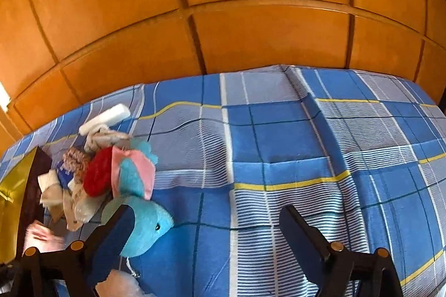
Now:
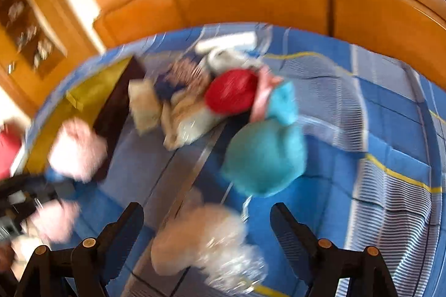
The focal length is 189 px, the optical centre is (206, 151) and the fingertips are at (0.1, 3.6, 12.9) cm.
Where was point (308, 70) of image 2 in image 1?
[173, 121]
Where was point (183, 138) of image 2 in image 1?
[81, 218]
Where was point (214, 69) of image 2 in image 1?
[92, 151]
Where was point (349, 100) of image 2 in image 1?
[211, 138]
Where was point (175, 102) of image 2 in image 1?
[71, 188]
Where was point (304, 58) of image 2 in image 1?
[170, 110]
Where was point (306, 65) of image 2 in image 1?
[171, 117]
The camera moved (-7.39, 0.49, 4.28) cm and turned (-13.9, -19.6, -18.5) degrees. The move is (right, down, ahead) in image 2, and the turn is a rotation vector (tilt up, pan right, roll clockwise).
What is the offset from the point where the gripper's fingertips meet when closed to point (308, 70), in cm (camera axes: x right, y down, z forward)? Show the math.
Same point in image 1: (173, 121)
Lens distortion: too large to triangulate
Depth ~ 22.7 cm
Right of the camera ~ 14.9 cm
Down from the camera ~ -11.9 cm
From the fingertips = (right, down, depth) - fingertips = (14.9, -11.9, 22.7) - (0.1, 3.6, 12.9) = (14.8, -15.5, 9.8) cm
Between the fingers? no
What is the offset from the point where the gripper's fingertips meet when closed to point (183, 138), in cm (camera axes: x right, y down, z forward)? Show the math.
Same point in image 1: (81, 218)
Lens distortion: too large to triangulate
Depth ~ 20.7 cm
Right of the camera = (x - centre x) * depth / focal length = (183 - 206) * 20.7 / 189 = -2.5 cm
Down from the camera = (y - centre y) * depth / focal length = (138 - 151) * 20.7 / 189 = -1.4 cm
From the fingertips = (right, down, depth) - fingertips = (-2.5, -1.4, 20.7) - (0.1, 3.6, 12.9) = (-2.6, -5.0, 7.8) cm
Between the fingers? no
